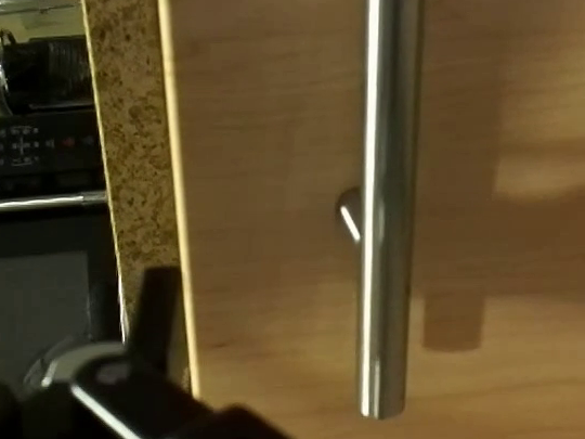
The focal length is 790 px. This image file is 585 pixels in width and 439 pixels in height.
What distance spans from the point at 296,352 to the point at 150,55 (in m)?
0.269

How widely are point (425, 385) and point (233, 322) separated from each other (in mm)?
59

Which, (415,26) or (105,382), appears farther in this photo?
(415,26)

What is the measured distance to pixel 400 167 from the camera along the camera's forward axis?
0.535ft

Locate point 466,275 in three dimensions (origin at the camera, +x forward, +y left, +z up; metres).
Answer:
(0.214, -0.046, -0.015)

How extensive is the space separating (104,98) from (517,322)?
0.296 m

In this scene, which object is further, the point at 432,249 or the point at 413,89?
the point at 432,249

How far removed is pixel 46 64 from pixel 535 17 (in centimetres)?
94.3

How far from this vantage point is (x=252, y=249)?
7.95 inches

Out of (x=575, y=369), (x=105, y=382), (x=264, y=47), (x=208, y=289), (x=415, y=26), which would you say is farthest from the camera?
(x=575, y=369)

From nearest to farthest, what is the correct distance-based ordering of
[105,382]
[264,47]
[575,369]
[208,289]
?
[105,382]
[264,47]
[208,289]
[575,369]

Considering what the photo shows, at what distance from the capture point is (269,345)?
0.708 feet

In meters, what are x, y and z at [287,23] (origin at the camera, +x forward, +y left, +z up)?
(0.178, 0.001, 0.044)

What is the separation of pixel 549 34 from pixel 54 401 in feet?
0.457

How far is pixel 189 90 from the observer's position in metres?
0.181

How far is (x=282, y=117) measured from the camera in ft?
0.615

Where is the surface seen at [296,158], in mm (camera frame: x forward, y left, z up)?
(193, -1, 15)

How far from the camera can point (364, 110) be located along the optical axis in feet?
0.527

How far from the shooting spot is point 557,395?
0.774ft

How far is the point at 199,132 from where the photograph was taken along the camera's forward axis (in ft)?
0.611

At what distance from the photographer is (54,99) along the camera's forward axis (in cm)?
103.5

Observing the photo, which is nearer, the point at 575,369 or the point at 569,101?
the point at 569,101

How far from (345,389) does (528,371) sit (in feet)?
0.173
